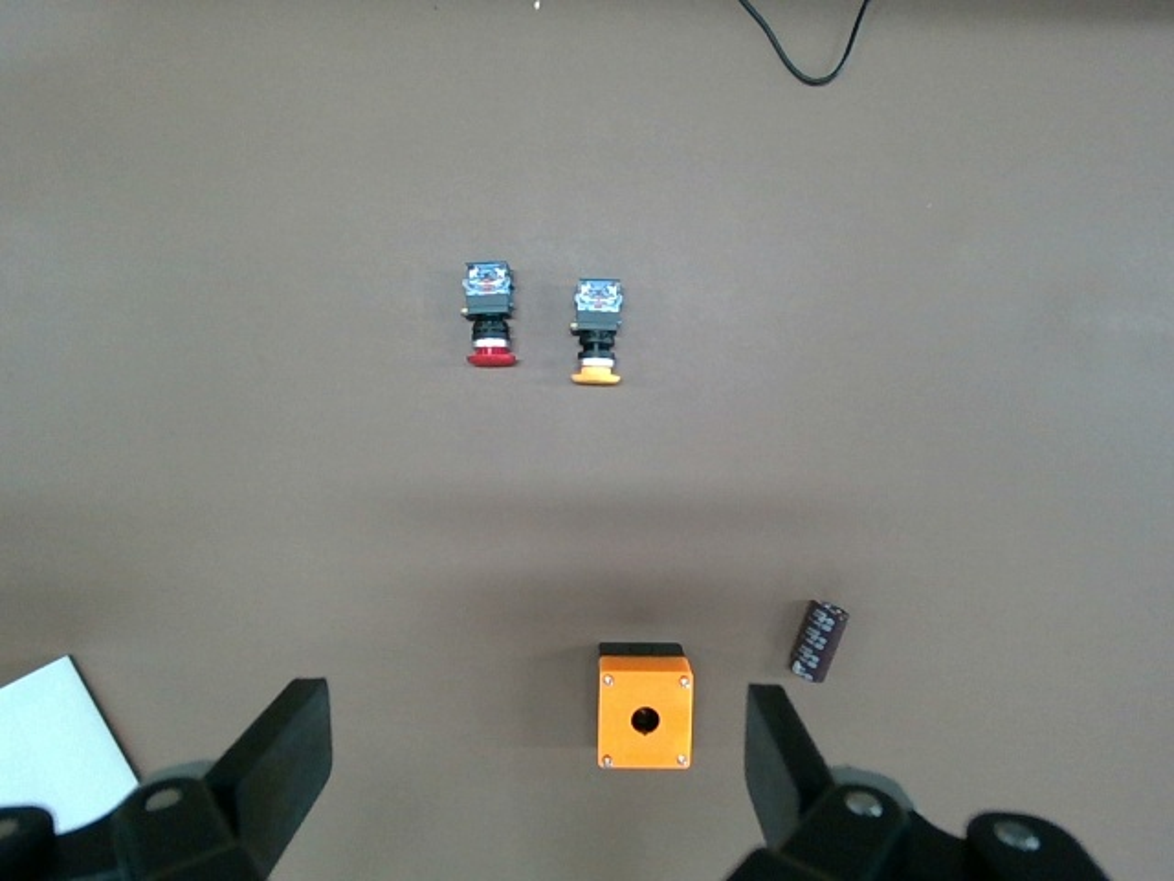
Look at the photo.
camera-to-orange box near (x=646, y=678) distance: 21 inches.
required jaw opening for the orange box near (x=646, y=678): 3 inches.
